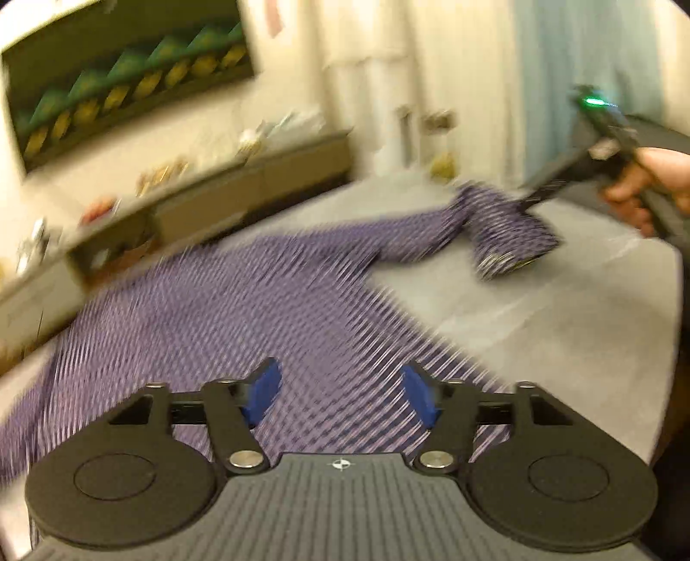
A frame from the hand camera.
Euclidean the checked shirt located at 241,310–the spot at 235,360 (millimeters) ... 88
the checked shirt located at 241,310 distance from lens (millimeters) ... 402
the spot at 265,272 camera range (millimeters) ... 465
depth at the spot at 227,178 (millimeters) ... 1452
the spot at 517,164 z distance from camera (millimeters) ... 1609
